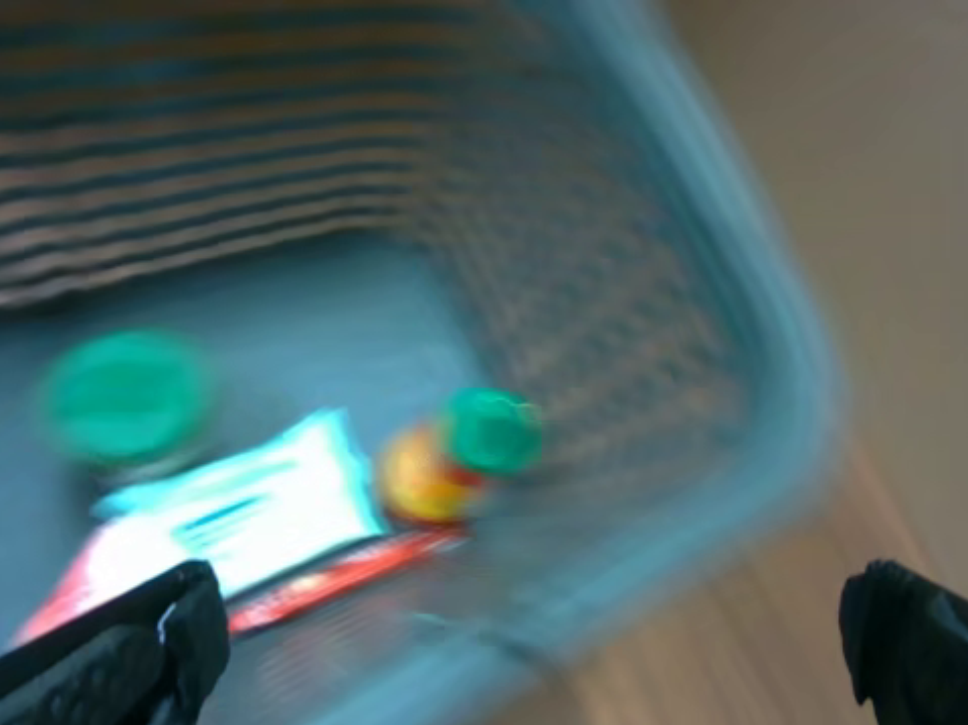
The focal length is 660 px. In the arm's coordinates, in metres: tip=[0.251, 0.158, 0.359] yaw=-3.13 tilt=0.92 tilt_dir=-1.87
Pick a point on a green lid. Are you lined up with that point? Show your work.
Green lid: pixel (126, 394)
Going straight down, the gripper lands at: (319, 630)
Gap right in the picture ≈ -0.117 m
Gap up in the picture ≈ 0.110 m
Picture right, in the arm's axes = (cos(yaw), sin(yaw)) = (cos(-3.13), sin(-3.13)) = (-1.000, -0.012)
Picture up, in the arm's axes = (-sin(yaw), cos(yaw)) = (0.012, -1.000)
Move = gap right × picture right + gap up × picture up = -0.117 × (-1.000, -0.012) + 0.110 × (0.012, -1.000) = (0.118, -0.109) m
Goal = tip + move = (0.251, 0.158) + (0.118, -0.109) = (0.369, 0.049) m
Distance to move = √(0.118² + (-0.109)²) = 0.161 m
Lined up (within 0.02 m)? 0.161 ≥ 0.02, so no
